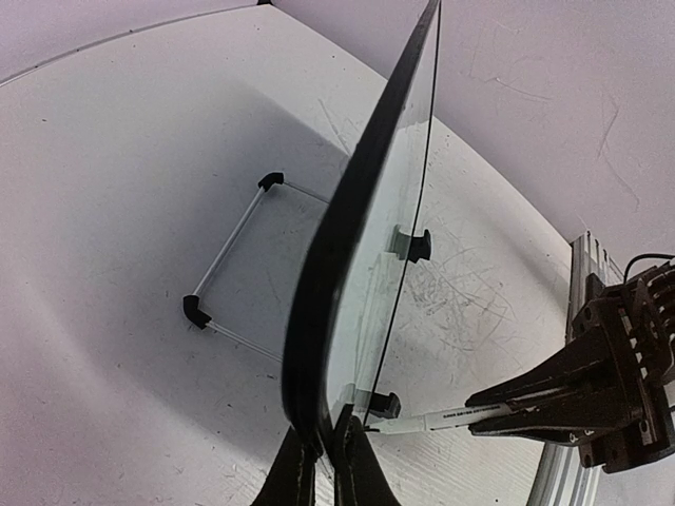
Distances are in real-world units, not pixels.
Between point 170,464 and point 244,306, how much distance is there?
126mm

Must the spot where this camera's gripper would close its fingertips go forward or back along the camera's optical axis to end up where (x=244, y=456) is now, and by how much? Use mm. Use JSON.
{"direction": "forward", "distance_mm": 109}

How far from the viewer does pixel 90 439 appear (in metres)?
0.167

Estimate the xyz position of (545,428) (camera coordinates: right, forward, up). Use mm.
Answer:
(121, 157, -101)

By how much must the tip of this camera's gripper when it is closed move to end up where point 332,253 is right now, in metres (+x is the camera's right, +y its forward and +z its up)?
(0.000, -0.041, 0.051)

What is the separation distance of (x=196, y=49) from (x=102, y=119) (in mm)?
189

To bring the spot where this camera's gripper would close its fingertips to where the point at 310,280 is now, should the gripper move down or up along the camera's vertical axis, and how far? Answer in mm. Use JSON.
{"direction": "up", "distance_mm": 47}

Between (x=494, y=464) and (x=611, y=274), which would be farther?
(x=611, y=274)

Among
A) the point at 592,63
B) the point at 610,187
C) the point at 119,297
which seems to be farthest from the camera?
the point at 610,187

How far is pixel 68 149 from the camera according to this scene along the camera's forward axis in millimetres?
263

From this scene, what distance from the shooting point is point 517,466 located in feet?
0.889

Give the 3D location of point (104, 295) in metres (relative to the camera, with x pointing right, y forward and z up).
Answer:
(-0.158, 0.219, -0.035)

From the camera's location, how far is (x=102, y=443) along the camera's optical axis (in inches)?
6.68

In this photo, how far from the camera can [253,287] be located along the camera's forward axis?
0.272 m

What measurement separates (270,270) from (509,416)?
0.204 meters

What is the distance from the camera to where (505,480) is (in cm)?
25.9

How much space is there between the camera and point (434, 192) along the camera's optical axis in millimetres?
433

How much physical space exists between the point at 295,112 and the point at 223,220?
0.623 ft

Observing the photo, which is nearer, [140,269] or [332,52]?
[140,269]

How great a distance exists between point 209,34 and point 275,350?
0.453 m

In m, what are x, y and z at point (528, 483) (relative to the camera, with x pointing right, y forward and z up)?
(0.199, 0.264, -0.235)

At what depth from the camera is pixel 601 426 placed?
123mm

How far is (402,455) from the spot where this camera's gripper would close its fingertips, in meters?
0.194

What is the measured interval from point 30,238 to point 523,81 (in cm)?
63.9

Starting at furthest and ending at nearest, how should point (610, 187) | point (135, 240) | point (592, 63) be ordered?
1. point (610, 187)
2. point (592, 63)
3. point (135, 240)

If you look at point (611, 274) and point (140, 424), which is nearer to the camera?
point (140, 424)

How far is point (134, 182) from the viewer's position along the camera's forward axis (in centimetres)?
27.5
